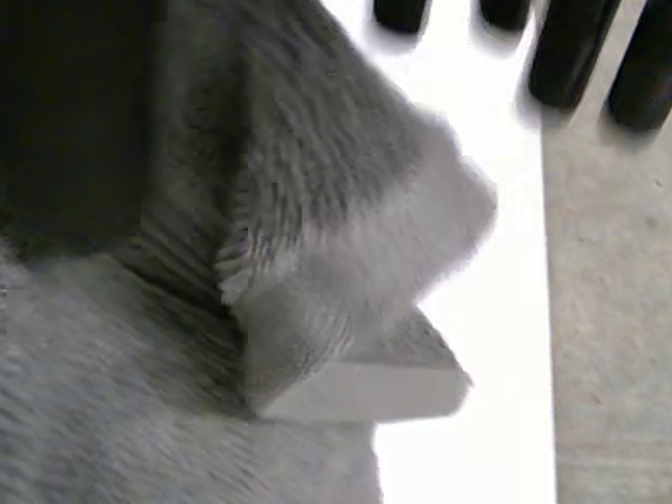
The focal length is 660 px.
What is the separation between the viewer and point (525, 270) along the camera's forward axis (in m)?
0.568

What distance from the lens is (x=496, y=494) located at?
439 mm

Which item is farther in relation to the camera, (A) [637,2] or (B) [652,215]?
(A) [637,2]

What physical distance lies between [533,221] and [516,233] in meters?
0.057

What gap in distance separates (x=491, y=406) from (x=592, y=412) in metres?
0.157

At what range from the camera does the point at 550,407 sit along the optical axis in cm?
56.5

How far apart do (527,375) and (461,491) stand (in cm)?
15.7

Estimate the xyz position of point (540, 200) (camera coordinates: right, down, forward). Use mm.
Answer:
(205, -52, 645)

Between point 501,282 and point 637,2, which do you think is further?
point 637,2

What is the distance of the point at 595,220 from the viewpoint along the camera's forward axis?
2.036ft

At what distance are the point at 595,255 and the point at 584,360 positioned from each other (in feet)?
0.333

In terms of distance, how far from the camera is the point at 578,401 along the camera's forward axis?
1.864ft

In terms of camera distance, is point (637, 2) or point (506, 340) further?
point (637, 2)

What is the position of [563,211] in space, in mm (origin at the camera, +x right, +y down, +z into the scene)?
(228, -40, 641)

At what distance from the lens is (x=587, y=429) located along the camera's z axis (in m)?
0.556

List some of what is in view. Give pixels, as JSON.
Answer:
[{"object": "towel", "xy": [292, 176]}]

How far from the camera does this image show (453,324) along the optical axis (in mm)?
426

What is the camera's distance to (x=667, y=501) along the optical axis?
0.505 metres
